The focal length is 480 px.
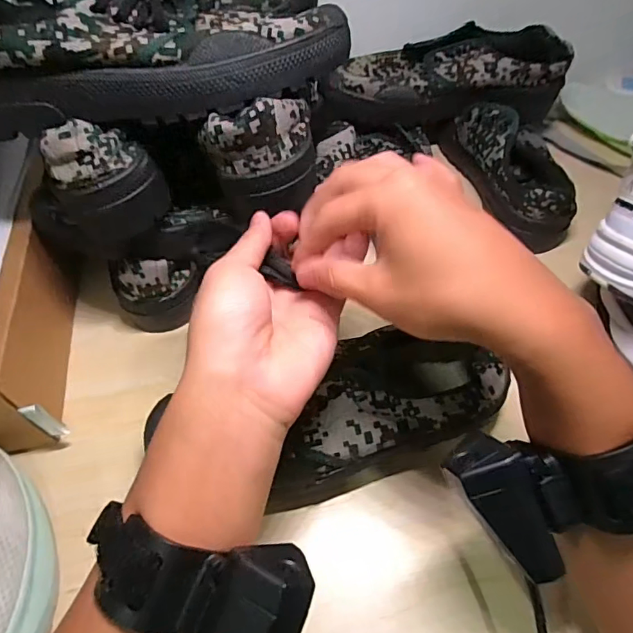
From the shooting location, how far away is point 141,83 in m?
0.292

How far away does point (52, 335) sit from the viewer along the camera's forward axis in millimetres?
402

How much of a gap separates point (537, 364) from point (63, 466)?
0.337m

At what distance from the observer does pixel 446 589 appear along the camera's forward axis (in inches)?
11.98

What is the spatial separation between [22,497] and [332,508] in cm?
20.4

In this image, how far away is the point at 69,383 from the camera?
40.5 cm

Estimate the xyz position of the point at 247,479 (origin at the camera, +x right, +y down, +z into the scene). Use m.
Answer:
(-0.032, 0.075, 0.220)

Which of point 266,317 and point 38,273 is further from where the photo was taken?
point 38,273

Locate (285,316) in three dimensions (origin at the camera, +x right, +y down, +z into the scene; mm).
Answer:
(-18, 0, 272)

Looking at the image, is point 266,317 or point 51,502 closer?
point 266,317

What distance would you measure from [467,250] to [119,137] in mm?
237

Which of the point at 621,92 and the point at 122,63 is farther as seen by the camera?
the point at 621,92

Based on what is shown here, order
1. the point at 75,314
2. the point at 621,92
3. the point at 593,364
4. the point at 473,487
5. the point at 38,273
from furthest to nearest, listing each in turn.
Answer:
1. the point at 621,92
2. the point at 75,314
3. the point at 38,273
4. the point at 473,487
5. the point at 593,364

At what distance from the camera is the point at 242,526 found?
0.216m

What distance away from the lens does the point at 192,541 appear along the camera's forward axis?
8.03 inches

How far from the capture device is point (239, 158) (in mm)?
316

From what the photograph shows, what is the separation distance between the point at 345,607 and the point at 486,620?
0.281ft

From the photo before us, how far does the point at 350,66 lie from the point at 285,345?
0.403 m

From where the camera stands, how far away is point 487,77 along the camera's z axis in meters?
0.480

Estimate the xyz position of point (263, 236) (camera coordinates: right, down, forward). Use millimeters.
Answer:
(-31, -47, 280)

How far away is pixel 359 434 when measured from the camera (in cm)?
31.7

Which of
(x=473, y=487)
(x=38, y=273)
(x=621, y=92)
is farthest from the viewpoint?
(x=621, y=92)
